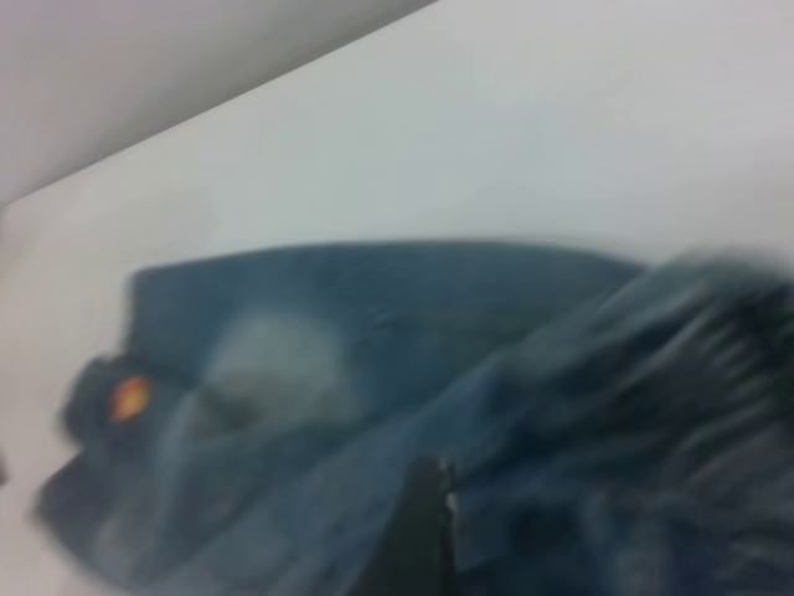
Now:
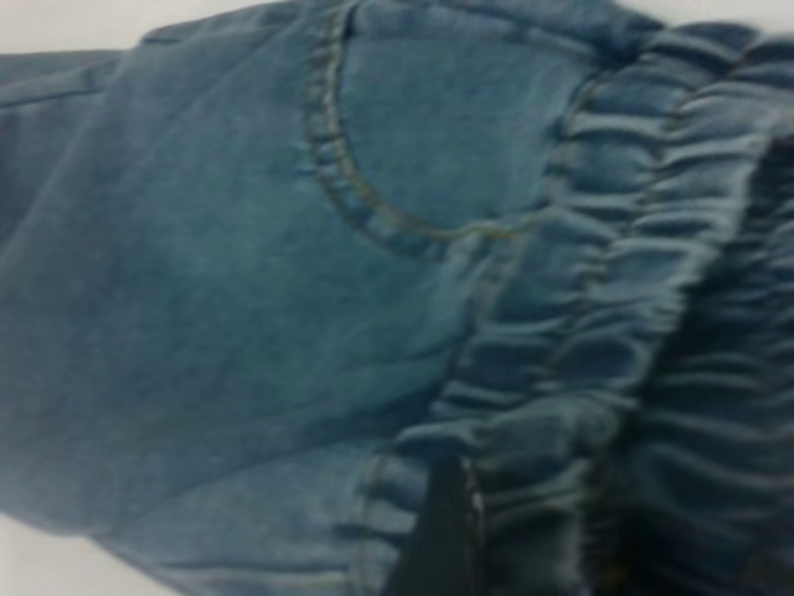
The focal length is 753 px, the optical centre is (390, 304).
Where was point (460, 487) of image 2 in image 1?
on the gripper
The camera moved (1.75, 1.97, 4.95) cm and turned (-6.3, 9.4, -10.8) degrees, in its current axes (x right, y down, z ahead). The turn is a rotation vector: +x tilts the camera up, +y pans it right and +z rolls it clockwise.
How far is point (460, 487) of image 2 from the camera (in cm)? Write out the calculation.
Match in image 1: it moves with the camera, so can't triangulate
Depth by eye: about 11.0 cm
